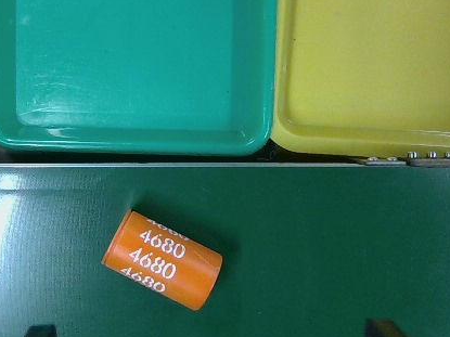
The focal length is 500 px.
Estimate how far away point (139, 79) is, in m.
0.454
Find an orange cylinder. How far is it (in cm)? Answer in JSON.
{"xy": [157, 257], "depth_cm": 37.8}
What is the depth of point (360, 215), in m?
0.390
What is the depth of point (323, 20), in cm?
44.5
